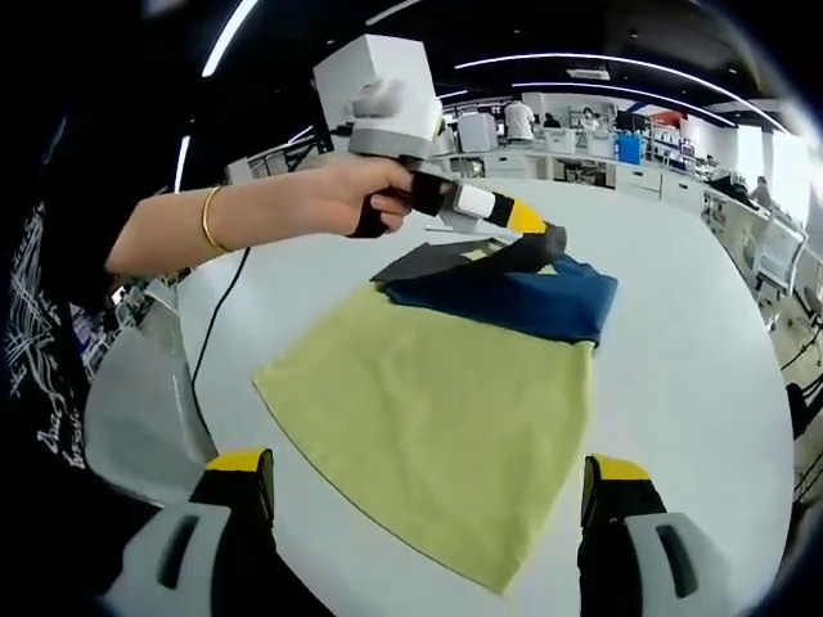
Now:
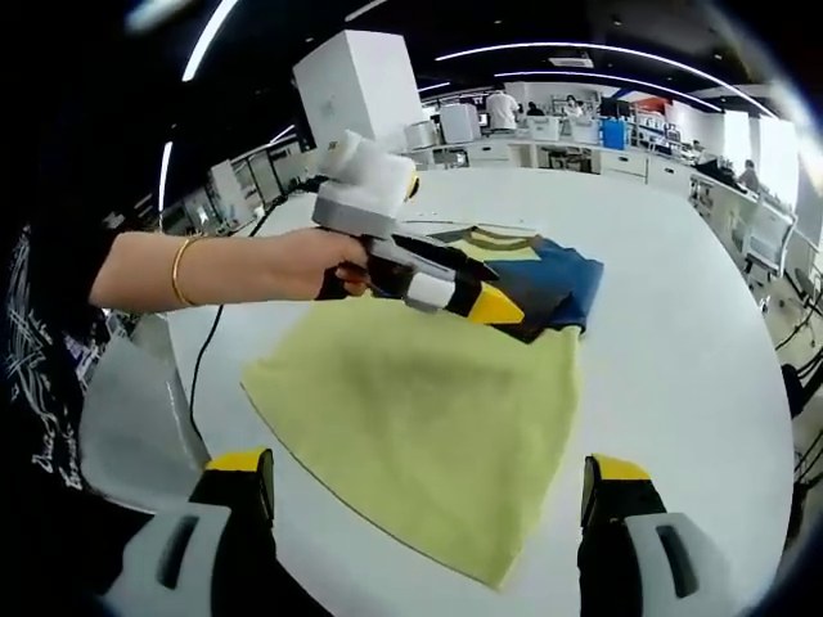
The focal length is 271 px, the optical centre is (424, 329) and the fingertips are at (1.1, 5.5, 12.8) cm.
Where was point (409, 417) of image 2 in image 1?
[421, 418]
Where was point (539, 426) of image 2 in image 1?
[549, 435]
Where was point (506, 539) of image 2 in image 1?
[513, 545]
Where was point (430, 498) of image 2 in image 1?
[438, 501]
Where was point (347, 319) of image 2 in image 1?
[363, 319]
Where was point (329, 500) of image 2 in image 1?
[337, 500]
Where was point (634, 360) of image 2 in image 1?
[644, 376]
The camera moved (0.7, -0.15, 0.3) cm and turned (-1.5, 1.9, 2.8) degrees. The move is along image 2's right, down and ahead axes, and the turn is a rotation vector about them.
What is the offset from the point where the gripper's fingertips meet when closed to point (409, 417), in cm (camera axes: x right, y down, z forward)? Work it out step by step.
Same point in image 1: (421, 418)
Lens distortion: small
Without the rotation = (421, 418) rotated by (1.5, -1.9, -2.8) degrees = (416, 411)
Shift in x = 416 - 409 = 7 px, too small to triangulate
Depth: about 21.8 cm
Right of the camera: about -1.2 cm
Down from the camera: about 7.4 cm
Offset = (right, down, depth) - fingertips = (-1.2, 7.4, 21.8) - (1.1, 5.5, 12.8) = (-2.3, 1.9, 9.0) cm
Between the fingers? no
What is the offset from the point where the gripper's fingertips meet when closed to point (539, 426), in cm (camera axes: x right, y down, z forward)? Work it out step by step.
Same point in image 1: (549, 435)
Lens distortion: too large to triangulate
Depth: about 18.6 cm
Right of the camera: about 8.9 cm
Down from the camera: about 7.5 cm
Offset = (right, down, depth) - fingertips = (8.9, 7.5, 18.6) - (1.1, 5.5, 12.8) = (7.8, 2.0, 5.8) cm
Between the fingers? no
